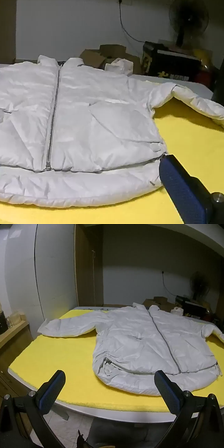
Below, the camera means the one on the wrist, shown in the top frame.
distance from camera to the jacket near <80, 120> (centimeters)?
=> It's roughly 43.0 centimeters from the lens.
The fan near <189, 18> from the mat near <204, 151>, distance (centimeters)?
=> ~164.8 centimeters
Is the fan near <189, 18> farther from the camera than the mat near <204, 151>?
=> Yes.
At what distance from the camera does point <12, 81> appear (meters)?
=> That's 0.589 meters.
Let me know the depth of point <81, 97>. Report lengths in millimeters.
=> Close to 568 millimeters.
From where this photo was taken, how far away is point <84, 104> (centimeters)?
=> It's roughly 50.5 centimeters from the lens.
